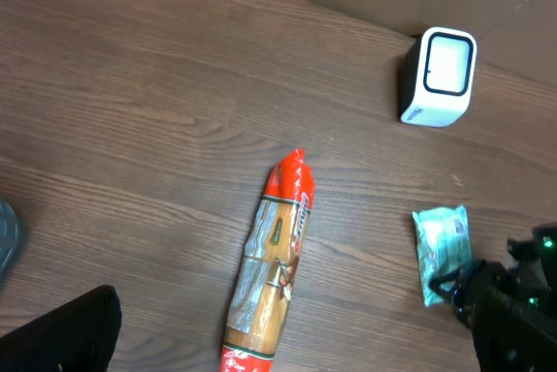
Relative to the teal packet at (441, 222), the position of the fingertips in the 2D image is lower.
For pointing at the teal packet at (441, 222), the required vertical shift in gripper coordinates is down.
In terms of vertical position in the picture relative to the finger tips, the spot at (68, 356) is further down.
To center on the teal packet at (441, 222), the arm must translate right.
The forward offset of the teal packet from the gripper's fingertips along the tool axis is 33.8 cm.
